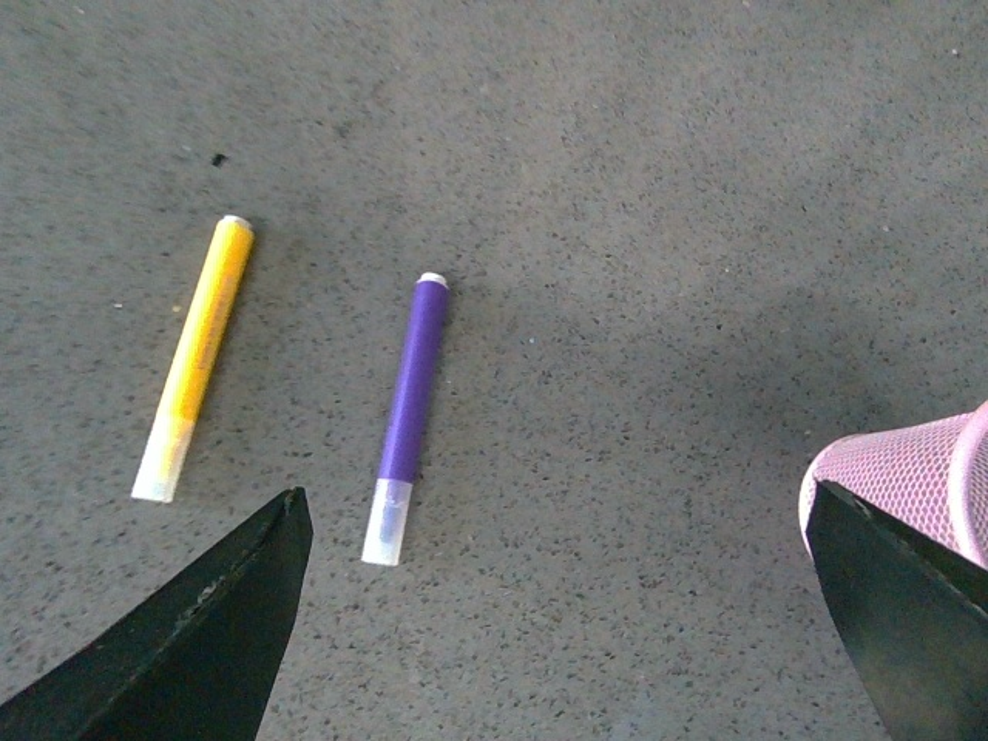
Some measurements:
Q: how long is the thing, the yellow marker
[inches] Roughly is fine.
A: 5
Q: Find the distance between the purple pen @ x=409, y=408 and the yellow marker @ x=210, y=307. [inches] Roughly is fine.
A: 4
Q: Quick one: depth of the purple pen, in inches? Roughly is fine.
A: 11
